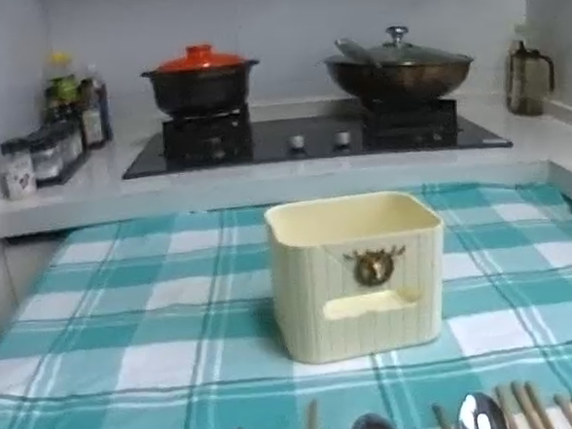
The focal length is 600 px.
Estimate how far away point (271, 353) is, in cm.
59.5
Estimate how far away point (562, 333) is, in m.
0.592
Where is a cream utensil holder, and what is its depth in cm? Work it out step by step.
Position in the image: (357, 267)
Edge pixels: (273, 286), (441, 266)
Apparent span = √((441 - 273)² + (286 - 266)²) = 169 px
Actual span ≈ 15.9 cm
Depth = focal length × actual span / apparent span = 600 × 15.9 / 169 = 56.4 cm
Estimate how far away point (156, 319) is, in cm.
67.7
